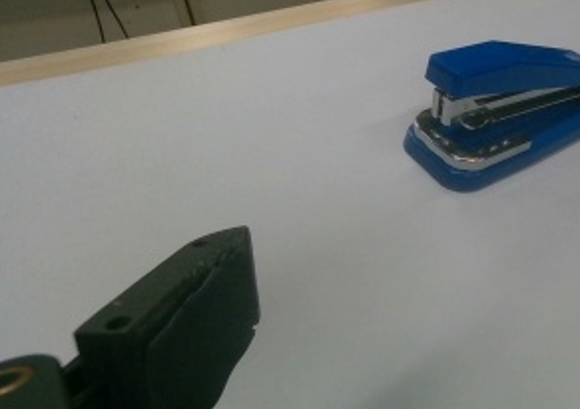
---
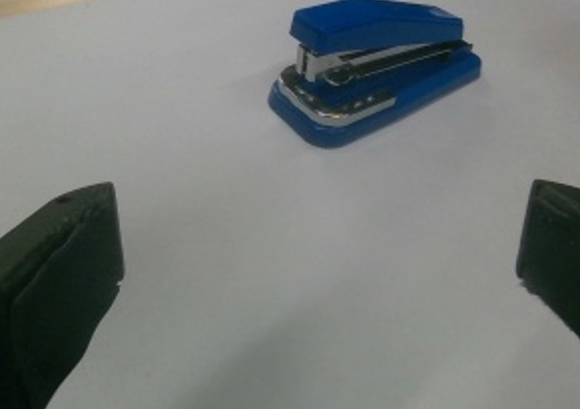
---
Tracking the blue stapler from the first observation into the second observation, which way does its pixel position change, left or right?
Left.
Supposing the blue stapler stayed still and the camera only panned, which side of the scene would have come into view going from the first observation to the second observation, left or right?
Right.
